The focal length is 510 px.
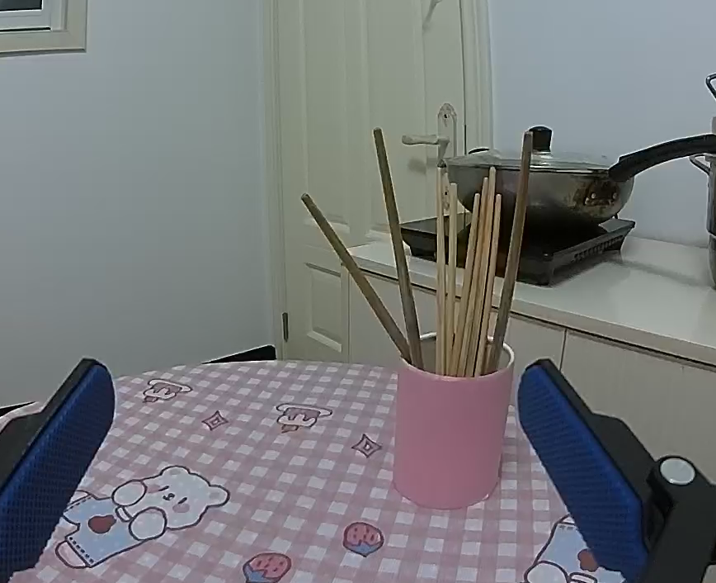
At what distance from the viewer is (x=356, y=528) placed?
1.062 feet

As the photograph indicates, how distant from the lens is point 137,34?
4.667ft

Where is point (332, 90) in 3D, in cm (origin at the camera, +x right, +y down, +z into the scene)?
(-7.2, -61.6, 148.7)

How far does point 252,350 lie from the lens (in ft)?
6.56

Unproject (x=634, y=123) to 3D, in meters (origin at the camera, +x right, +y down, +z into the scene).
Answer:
(0.539, -0.300, 0.839)

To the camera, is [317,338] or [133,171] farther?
[317,338]

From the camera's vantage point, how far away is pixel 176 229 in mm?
1687

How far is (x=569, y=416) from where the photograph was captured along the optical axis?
3.77 inches

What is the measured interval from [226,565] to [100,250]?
4.915 ft

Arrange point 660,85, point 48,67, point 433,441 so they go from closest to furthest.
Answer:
point 433,441, point 660,85, point 48,67

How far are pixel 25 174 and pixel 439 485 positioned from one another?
1.54 metres

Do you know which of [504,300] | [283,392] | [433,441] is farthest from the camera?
[283,392]

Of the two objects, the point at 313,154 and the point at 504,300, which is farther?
the point at 313,154

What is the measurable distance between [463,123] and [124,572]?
3.680 feet

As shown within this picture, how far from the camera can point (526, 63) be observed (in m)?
0.98

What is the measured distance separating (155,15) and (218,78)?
326 millimetres

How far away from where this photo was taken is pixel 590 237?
0.69 m

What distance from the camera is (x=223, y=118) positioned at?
169.2 centimetres

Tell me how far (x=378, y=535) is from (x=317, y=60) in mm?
1499

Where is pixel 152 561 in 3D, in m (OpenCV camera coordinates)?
(-0.125, 0.178, 0.275)

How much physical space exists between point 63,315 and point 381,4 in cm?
139.4

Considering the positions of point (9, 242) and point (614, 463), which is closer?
point (614, 463)

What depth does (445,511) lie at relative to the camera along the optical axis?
33.7 centimetres
